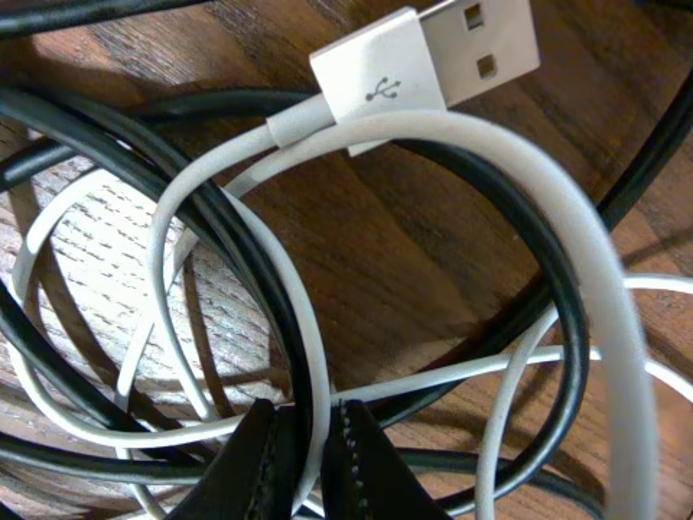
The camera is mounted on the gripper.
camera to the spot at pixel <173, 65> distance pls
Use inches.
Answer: 2.9 inches
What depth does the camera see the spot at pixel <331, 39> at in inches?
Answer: 3.0 inches
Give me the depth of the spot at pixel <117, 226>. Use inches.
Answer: 3.3 inches
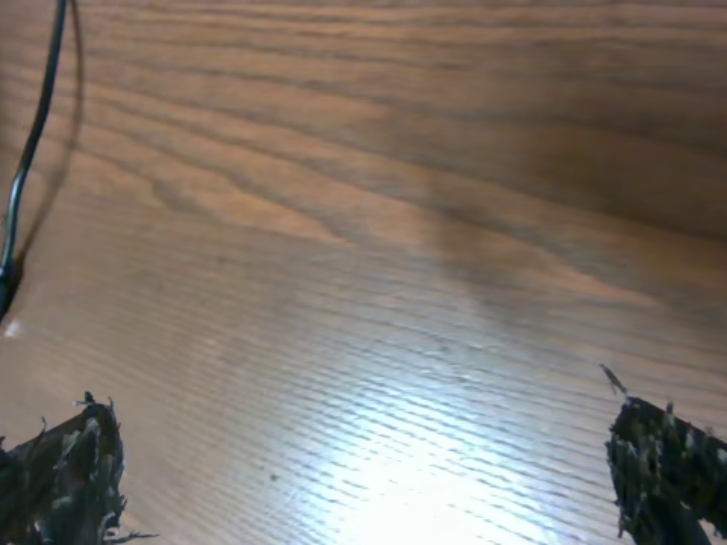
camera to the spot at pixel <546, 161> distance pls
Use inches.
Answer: 6.2 inches
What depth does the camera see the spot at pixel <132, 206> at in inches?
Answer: 9.1 inches
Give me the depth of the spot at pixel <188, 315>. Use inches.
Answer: 8.5 inches
